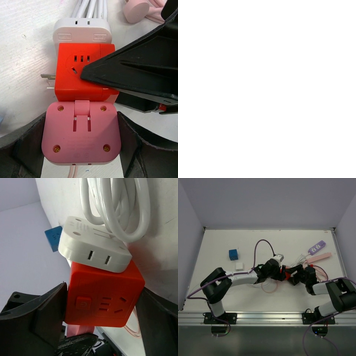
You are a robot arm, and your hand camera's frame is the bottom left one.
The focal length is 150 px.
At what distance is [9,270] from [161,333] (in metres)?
0.845

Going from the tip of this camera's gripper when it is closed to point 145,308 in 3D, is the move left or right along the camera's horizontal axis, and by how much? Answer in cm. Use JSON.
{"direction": "right", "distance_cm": 3.1}

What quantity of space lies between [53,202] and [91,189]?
0.423 meters

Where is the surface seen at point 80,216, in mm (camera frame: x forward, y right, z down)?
(269, -15, -91)

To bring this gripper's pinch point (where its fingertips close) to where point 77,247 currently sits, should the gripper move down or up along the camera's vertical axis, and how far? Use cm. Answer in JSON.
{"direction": "up", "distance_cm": 3.3}

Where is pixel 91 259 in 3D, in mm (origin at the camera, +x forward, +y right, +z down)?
(102, 2, -5)

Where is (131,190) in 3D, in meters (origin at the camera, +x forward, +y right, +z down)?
(0.100, 0.030, -0.054)

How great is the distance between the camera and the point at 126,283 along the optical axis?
0.110 m

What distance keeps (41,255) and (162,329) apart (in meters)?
0.816

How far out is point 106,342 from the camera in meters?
0.556

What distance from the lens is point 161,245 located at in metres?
0.107

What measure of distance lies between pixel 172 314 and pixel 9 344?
0.075 meters

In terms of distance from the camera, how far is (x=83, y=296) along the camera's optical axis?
11.7 cm

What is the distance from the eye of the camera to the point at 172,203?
3.33 inches

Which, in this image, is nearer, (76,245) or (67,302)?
(76,245)

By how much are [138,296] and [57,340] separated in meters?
0.078

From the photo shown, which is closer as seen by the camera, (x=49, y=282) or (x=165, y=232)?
(x=165, y=232)

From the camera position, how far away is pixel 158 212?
97 millimetres

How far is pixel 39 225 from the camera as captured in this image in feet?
2.773

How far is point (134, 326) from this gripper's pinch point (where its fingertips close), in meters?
0.137

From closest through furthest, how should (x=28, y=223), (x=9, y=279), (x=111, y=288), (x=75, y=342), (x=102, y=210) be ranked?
1. (x=102, y=210)
2. (x=111, y=288)
3. (x=75, y=342)
4. (x=9, y=279)
5. (x=28, y=223)

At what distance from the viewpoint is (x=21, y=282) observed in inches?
31.28

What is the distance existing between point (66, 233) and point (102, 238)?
0.092 ft

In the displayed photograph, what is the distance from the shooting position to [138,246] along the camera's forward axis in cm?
13.7

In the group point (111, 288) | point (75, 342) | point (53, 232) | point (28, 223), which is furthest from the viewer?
point (28, 223)

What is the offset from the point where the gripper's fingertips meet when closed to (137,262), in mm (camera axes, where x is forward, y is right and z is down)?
(0, 39, -25)

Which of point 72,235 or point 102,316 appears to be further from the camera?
point 102,316
